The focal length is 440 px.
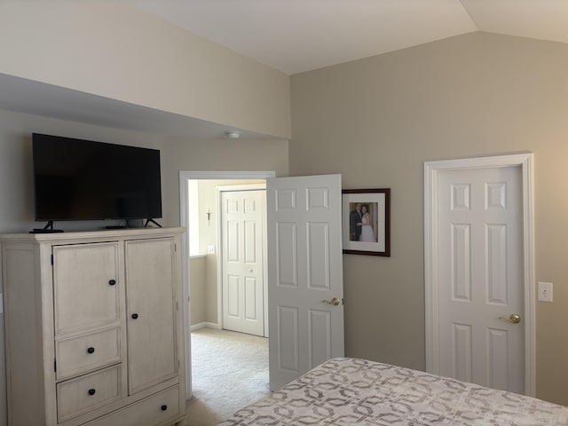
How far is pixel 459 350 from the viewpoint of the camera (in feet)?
10.8

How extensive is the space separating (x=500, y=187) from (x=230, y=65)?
219 centimetres

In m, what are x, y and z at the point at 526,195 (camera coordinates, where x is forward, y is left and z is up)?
(2.93, -1.61, 0.11)

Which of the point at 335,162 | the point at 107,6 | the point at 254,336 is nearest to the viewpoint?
the point at 107,6

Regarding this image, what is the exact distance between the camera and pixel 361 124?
12.2ft

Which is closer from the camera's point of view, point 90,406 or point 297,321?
point 90,406

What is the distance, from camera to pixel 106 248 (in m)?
2.88

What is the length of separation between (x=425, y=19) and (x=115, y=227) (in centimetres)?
263

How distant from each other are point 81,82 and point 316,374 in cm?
202

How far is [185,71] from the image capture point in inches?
118

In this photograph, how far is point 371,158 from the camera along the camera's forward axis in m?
3.66

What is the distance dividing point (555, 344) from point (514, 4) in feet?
6.92

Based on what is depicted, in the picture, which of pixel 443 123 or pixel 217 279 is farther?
pixel 217 279

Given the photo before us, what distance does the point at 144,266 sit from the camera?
10.3ft

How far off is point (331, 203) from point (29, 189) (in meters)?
2.24

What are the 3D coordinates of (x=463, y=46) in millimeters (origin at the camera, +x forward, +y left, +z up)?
(3189, -1299, 1202)

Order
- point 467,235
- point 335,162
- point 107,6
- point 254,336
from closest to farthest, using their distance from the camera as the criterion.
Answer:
point 107,6, point 467,235, point 335,162, point 254,336

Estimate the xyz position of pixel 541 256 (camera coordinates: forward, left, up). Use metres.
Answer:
(2.92, -1.70, -0.28)

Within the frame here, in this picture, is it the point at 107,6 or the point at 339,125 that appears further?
the point at 339,125

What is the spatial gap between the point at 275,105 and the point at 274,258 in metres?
1.39

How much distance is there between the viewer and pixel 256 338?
230 inches

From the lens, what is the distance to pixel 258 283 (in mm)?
5934

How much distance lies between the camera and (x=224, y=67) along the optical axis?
11.0 feet
